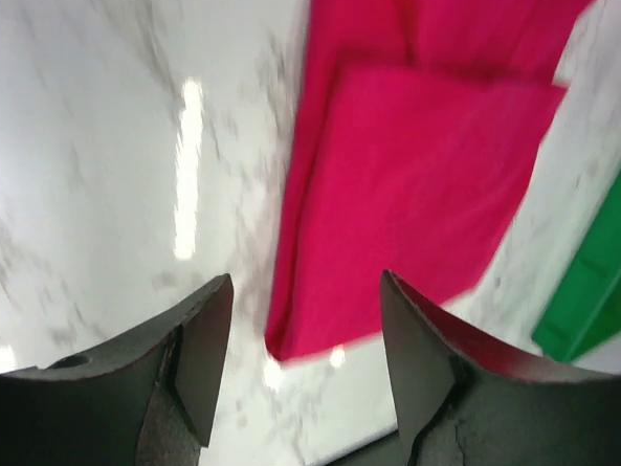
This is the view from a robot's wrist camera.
Operator: Quick sanity check: the spot at pixel x=132, y=247 more than 33 cm out from the camera? (Y/N)
Robot: N
Operator: The spot at pixel x=136, y=270 closer than the spot at pixel x=429, y=373? (Y/N)
Robot: N
Operator: How far back from the lens is the spot at pixel x=411, y=276?
Robot: 36.3 cm or so.
Operator: Looking at this photo, what's the depth of the spot at pixel x=524, y=40?
Robot: Approximately 29.4 cm.
